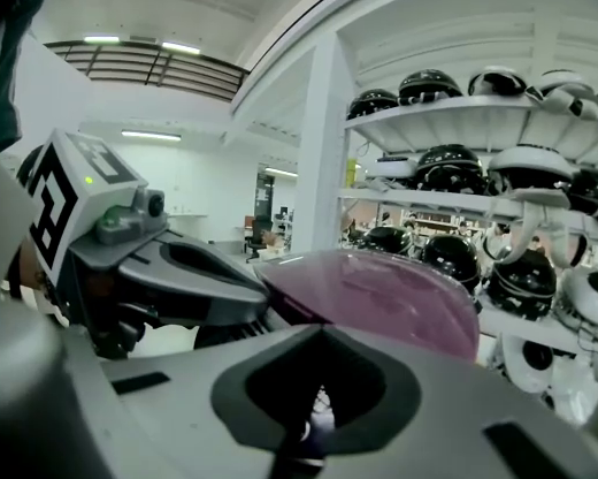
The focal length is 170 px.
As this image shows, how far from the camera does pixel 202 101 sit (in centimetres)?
242.8

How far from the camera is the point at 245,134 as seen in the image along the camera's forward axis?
3093mm

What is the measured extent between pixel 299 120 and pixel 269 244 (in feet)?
7.42

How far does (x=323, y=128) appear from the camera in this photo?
895 mm

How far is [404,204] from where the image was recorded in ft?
2.61

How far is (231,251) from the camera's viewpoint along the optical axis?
4313mm

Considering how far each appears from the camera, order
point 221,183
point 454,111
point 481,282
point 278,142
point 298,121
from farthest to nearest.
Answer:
point 221,183 → point 278,142 → point 298,121 → point 481,282 → point 454,111

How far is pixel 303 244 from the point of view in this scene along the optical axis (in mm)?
1090

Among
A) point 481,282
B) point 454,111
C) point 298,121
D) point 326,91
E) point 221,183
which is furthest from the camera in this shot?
point 221,183

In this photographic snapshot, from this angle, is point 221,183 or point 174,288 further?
point 221,183

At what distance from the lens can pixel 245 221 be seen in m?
4.42

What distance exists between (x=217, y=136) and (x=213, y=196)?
1404 mm

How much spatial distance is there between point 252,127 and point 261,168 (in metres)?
2.06

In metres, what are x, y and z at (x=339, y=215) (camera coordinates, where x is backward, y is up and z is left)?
(-1.032, 0.145, -0.248)

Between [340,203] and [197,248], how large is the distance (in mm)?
952

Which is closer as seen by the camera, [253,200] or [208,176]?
[208,176]

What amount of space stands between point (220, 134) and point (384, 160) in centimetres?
407.5

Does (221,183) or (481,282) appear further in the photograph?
(221,183)

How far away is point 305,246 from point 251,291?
94.7 cm

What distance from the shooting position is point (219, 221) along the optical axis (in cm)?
401.7

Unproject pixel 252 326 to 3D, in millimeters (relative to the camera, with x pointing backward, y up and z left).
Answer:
(-124, -65, 36)

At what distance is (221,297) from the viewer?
0.11 m

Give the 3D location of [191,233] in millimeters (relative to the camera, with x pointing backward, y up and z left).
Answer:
(-3695, 137, 2434)
